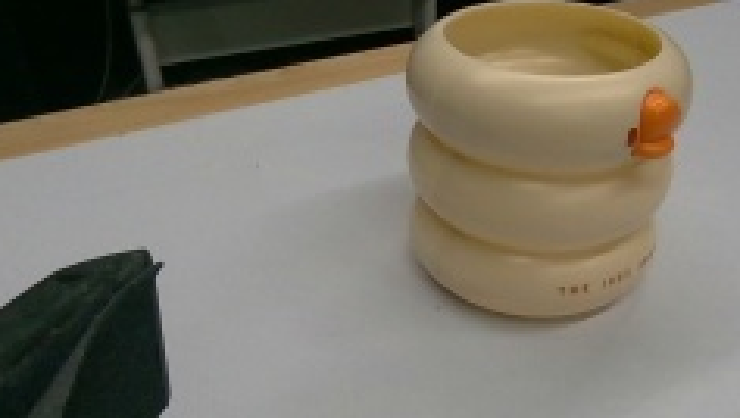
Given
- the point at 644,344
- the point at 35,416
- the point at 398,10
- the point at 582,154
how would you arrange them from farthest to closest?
the point at 398,10, the point at 644,344, the point at 582,154, the point at 35,416

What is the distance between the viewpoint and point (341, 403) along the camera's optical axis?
0.227m

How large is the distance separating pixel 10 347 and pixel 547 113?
173 millimetres

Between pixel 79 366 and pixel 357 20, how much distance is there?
178.5cm

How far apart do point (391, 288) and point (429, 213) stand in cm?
3.6

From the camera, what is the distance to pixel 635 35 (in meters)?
0.255

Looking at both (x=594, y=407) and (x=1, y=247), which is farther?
(x=1, y=247)

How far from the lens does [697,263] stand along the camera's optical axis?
0.929ft

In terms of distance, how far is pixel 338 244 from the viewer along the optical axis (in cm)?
30.4

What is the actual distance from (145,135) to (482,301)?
0.235 m

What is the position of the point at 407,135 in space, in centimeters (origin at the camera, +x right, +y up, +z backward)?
(2.3, 4.2, -39.2)

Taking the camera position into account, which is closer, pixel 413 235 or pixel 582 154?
pixel 582 154

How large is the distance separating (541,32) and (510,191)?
0.089 meters

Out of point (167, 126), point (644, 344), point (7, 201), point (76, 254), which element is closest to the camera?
point (644, 344)

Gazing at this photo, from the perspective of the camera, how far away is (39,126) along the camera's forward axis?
17.55 inches

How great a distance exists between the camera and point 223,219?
0.325 meters

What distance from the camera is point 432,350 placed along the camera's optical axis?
0.808 feet

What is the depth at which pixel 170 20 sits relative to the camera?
1612 millimetres

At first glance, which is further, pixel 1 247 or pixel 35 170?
pixel 35 170

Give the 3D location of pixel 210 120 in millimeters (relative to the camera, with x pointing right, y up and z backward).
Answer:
(-93, 52, -415)

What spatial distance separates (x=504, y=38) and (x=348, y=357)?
0.143m

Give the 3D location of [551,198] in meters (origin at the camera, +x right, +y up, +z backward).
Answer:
(0.061, 0.004, -0.224)

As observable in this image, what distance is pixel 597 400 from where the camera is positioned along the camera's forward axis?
0.731ft
